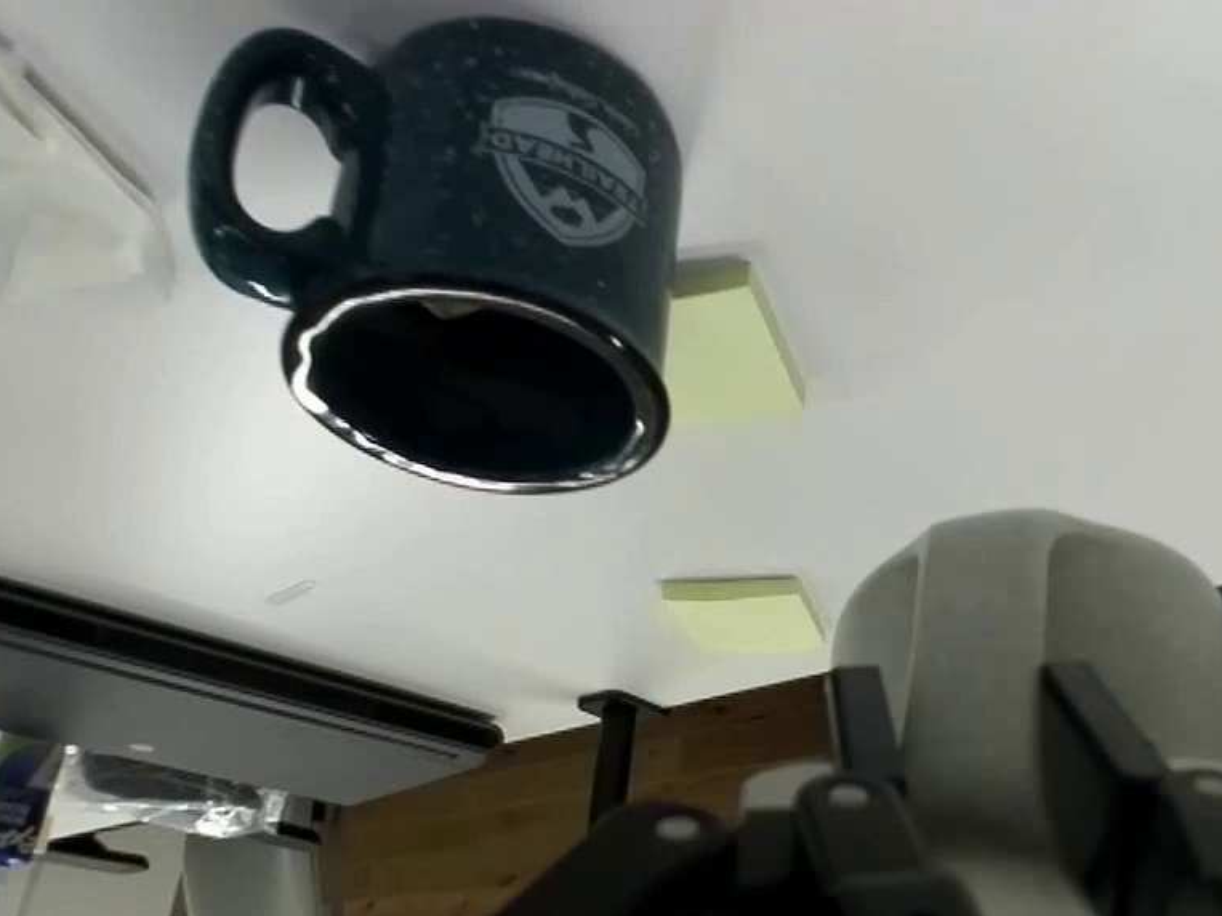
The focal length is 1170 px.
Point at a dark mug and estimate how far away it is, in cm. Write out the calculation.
Location: (495, 192)
Opposite edges: (195, 241), (674, 263)
Size in pixels = sqrt((674 - 195)^2 + (263 - 241)^2) = 480 px
Real size: about 11.9 cm
Depth = focal length * real size / size in pixels = 1170 * 11.9 / 480 = 29.0 cm
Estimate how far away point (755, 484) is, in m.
0.541
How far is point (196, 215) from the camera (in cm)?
28.7
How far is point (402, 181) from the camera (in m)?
0.285
